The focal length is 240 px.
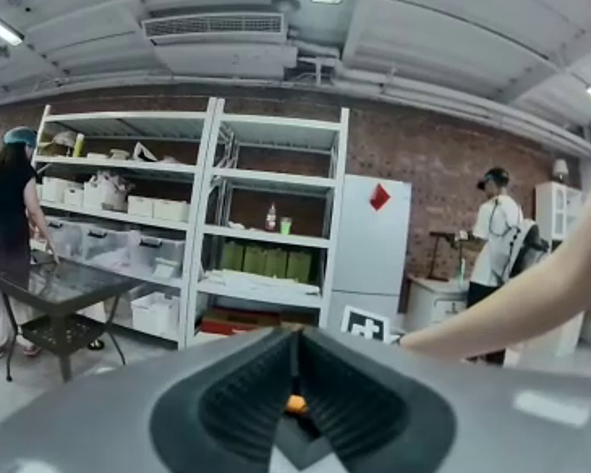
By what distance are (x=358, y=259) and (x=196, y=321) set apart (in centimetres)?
147.9

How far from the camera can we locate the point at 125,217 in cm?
172.7

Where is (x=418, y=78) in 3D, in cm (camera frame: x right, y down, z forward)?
(142.3, -176.4, 226.8)

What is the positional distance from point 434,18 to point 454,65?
71.3 centimetres

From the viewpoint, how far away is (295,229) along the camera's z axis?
2.340 m

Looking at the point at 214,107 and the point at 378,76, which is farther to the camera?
the point at 378,76

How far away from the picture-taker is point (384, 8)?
4.704ft

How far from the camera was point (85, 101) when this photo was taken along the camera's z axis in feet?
7.656

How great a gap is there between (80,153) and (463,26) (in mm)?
3691

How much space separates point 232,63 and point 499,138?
319.1 centimetres

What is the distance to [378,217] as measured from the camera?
1754 millimetres

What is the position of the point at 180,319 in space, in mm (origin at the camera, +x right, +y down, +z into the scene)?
(-860, 646, 1720)

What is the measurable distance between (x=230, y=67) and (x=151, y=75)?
40.69 inches

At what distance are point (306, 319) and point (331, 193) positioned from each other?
1.069 m

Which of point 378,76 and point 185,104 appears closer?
point 378,76

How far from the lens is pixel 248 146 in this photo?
232.6 centimetres

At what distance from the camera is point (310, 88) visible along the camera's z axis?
7.377 ft

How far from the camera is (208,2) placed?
1.487 meters

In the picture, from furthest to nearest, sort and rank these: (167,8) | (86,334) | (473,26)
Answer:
(167,8), (473,26), (86,334)

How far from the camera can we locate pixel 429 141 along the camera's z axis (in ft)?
7.683

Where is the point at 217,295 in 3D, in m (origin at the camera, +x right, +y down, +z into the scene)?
(-0.747, 0.583, 2.295)

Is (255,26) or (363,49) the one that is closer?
(255,26)

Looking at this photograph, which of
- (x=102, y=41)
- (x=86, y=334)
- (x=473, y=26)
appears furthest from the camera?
(x=102, y=41)
